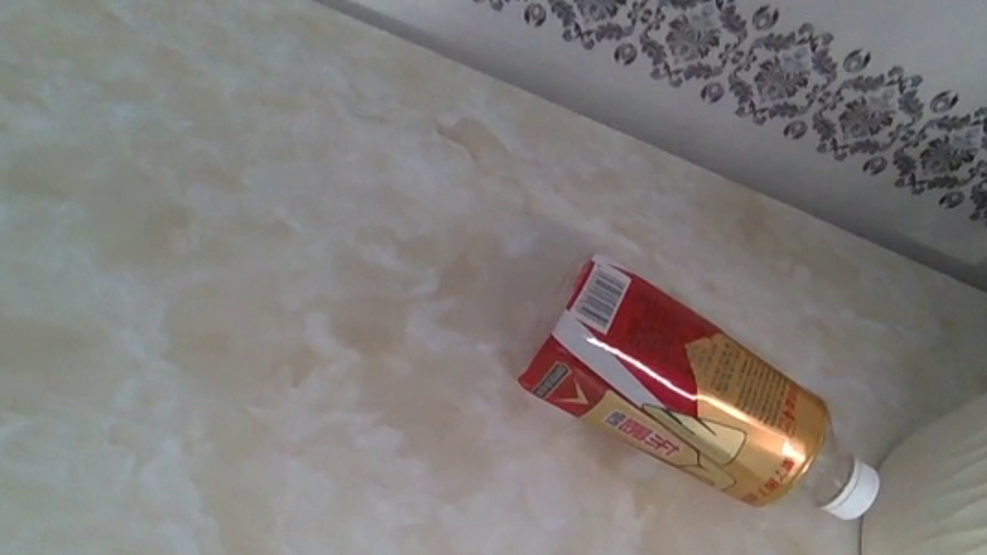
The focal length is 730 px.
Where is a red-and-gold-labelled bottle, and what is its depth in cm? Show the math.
Location: (674, 408)
Opposite edges: (681, 467), (746, 347)
Span in the image = √((746 − 681)² + (467 − 347)²) = 136 px
Physical span ≈ 6.4 cm
Distance from the camera = focal length × physical span ÷ span in the image = 730 × 6.4 ÷ 136 = 34.4 cm
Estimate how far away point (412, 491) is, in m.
0.332
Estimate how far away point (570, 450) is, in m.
0.363
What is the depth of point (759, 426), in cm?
32.5
